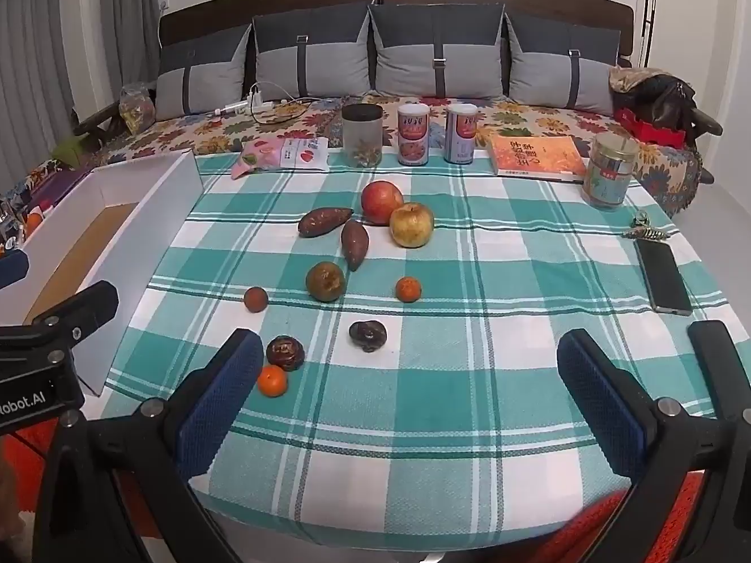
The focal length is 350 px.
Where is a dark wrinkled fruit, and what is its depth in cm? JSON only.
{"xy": [369, 336], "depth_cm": 35.5}
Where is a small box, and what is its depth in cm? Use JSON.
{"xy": [118, 203], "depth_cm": 59.9}
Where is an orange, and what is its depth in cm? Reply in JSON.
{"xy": [272, 382], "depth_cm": 30.8}
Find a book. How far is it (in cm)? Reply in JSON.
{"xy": [555, 159], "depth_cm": 69.9}
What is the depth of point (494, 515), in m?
0.220
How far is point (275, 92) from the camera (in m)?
1.391
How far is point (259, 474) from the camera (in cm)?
24.3
